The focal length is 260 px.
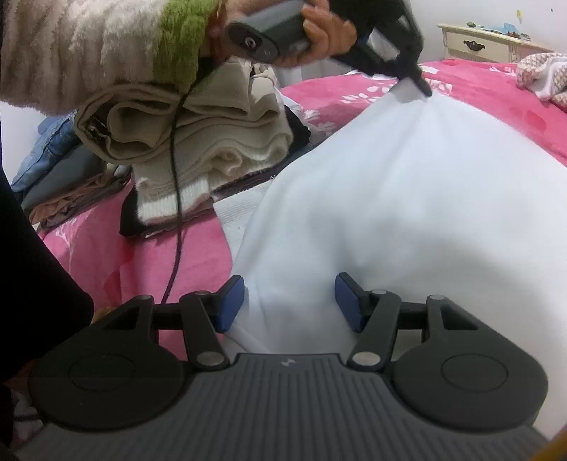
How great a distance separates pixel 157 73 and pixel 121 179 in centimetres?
25.9

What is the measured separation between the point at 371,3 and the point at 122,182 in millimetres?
413

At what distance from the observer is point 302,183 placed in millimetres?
192

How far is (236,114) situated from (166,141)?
7.8 cm

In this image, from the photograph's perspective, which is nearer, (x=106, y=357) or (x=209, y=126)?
(x=106, y=357)

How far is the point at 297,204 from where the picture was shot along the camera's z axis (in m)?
0.182

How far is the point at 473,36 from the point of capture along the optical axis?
0.738 meters

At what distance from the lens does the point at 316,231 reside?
167 millimetres

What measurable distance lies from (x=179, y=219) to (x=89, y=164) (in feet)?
0.738

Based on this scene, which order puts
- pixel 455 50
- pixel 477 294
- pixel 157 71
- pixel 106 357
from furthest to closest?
1. pixel 455 50
2. pixel 157 71
3. pixel 477 294
4. pixel 106 357

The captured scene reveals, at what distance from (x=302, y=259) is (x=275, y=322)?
0.140ft

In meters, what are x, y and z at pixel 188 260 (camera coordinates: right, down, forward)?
(-0.084, 0.035, 0.212)

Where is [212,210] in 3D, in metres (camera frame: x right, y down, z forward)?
(-0.072, -0.010, 0.251)

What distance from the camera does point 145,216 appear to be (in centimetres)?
24.0

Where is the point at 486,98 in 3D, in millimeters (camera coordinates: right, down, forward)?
(339, -205, 305)

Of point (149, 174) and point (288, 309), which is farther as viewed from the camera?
point (149, 174)

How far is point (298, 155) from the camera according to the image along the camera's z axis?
0.252 metres

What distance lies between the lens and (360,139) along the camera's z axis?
210 millimetres

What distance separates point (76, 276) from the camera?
23.6 cm

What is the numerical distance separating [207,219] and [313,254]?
0.416ft

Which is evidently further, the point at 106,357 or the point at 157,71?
the point at 157,71

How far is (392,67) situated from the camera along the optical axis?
232 mm

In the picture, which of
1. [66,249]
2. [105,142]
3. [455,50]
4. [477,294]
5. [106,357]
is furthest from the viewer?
[455,50]
